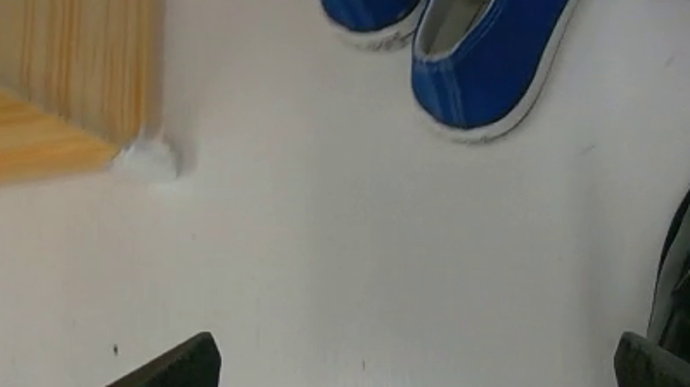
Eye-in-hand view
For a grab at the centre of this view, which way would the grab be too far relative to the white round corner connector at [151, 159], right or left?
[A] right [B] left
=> A
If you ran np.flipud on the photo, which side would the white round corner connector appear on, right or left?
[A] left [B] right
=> A
